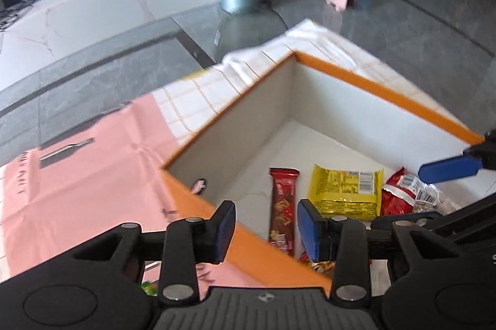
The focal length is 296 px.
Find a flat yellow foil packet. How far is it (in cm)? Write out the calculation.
Pixel: (346, 191)
Opposite edges: (308, 190), (381, 196)
Span in pixels = sqrt((381 - 308)^2 + (196 - 190)^2) = 73 px
Physical span: about 7.9 cm
Depth = focal length * physical span / span in pixels = 296 * 7.9 / 73 = 32.0 cm
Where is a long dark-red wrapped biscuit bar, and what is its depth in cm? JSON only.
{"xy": [283, 208], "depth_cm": 30.4}
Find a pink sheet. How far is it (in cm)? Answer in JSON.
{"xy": [79, 173], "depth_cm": 32.6}
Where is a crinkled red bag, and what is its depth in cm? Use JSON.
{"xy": [397, 195], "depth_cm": 29.3}
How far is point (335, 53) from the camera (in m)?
0.520
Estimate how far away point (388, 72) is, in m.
0.491
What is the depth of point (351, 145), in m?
0.368
